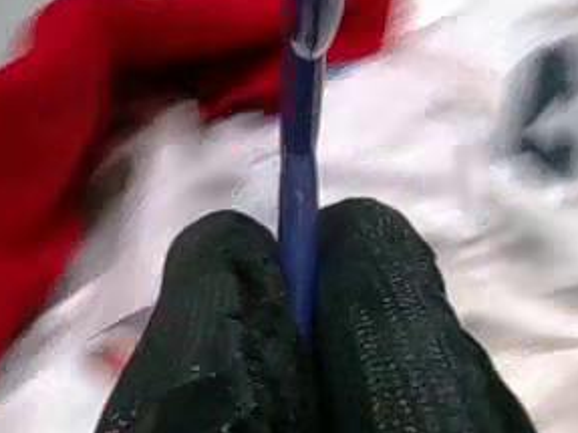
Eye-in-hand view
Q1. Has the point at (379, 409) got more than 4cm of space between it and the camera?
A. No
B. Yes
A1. B

